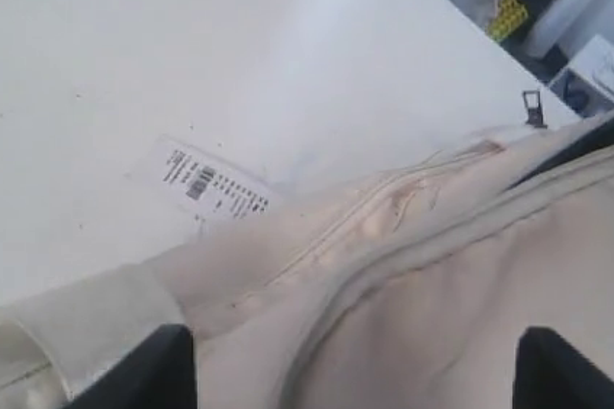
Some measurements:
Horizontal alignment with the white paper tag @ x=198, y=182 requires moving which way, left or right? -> left
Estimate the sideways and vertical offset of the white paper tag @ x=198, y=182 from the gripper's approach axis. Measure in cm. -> 11 centimetres left; 10 centimetres down
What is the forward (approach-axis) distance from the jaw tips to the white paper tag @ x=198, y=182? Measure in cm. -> 37 centimetres
